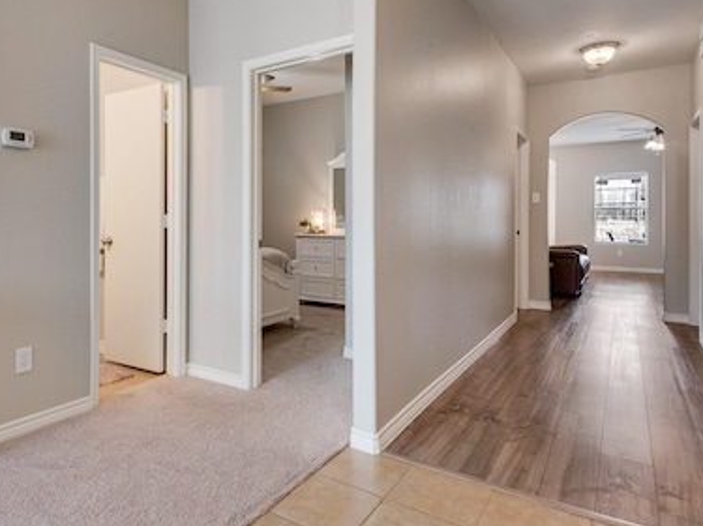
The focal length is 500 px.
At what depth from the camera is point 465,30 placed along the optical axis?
11.7 feet

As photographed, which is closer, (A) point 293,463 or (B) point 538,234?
(A) point 293,463

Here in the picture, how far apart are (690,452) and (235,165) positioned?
270cm

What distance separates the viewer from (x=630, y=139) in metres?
10.5

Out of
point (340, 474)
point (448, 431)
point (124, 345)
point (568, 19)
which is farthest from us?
point (568, 19)

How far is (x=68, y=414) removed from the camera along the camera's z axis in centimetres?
256

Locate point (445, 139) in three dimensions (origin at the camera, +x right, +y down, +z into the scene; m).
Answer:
(0.56, -0.79, 3.19)

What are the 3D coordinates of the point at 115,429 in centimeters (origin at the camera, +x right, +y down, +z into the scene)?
(-119, 83, 246)

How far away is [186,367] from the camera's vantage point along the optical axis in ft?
10.8

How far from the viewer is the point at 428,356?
304 centimetres

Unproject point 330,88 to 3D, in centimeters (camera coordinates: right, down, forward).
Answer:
(-29, -222, 619)

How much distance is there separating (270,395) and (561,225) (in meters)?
9.84

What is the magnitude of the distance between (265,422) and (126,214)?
5.70 ft

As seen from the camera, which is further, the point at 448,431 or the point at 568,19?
the point at 568,19

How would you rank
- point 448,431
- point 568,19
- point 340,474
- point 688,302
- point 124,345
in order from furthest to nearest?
point 688,302
point 568,19
point 124,345
point 448,431
point 340,474

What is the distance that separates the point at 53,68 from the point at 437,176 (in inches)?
87.2

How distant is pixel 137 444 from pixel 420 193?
1.91 metres

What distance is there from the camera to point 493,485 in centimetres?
222

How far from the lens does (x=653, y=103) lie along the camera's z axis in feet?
18.7

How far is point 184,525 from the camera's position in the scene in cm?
177

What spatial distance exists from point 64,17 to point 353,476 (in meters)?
2.61

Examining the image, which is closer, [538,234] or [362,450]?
[362,450]

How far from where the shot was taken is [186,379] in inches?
127
